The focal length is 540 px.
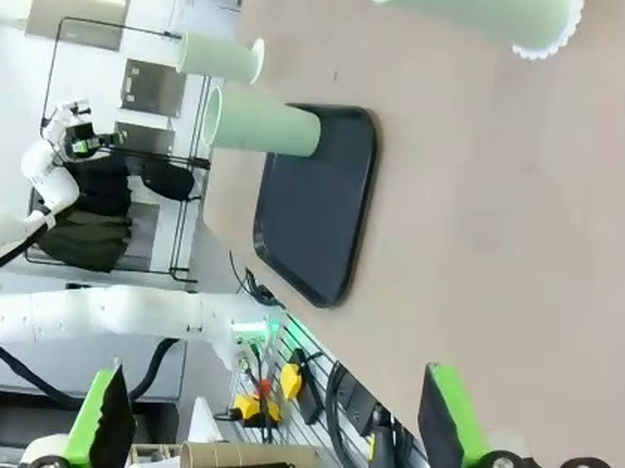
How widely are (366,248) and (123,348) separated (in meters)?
4.282

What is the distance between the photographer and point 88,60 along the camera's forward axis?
405.8 centimetres

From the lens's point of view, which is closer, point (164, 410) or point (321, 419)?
point (321, 419)

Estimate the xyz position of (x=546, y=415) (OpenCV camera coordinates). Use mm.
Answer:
(185, 140, 380)

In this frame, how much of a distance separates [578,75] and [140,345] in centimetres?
459.3

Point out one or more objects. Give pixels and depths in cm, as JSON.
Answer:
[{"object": "black tray", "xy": [319, 204], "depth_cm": 76.6}]

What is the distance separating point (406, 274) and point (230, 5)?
436.2 cm

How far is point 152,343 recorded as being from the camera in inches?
178.68

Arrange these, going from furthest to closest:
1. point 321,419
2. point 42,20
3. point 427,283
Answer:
point 42,20 → point 321,419 → point 427,283

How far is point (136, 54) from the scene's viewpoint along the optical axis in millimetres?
4201

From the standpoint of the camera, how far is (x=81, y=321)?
103.5 cm

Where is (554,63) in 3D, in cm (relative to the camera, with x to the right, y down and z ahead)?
(20.4, -14.0, 40.6)

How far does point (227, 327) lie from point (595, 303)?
3.007 feet

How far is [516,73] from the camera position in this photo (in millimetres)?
446

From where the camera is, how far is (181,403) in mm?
4587

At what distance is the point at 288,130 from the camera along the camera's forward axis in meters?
0.755

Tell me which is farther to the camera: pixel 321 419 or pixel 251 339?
pixel 251 339

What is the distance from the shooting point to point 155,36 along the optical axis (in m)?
4.222
